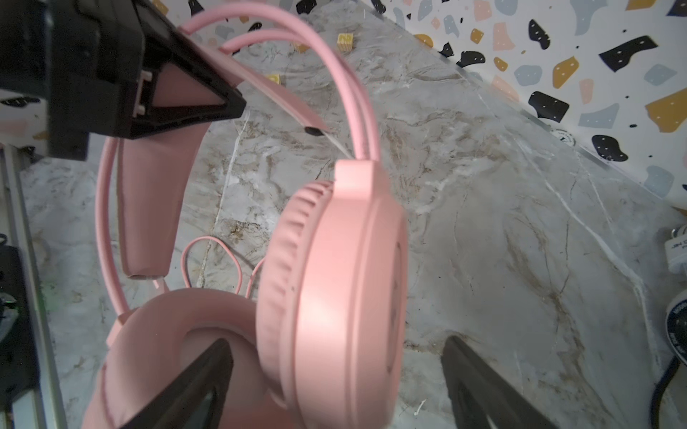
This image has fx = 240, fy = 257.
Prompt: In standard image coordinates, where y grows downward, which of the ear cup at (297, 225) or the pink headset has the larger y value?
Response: the pink headset

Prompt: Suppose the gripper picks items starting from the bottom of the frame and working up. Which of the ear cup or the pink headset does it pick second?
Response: the ear cup

